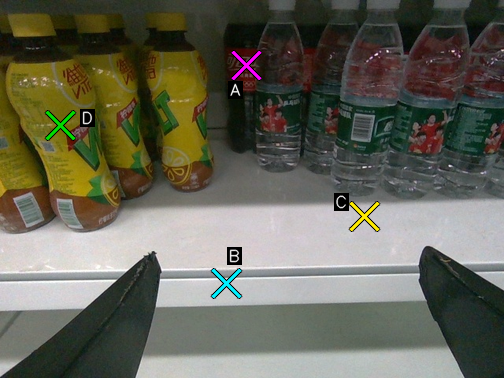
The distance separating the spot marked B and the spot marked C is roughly 18.0 cm.
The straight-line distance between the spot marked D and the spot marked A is 25.7 cm.
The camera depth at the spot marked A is 44.0 cm.
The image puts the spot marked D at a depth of 27.5 cm.
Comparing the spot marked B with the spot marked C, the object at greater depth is the spot marked C.
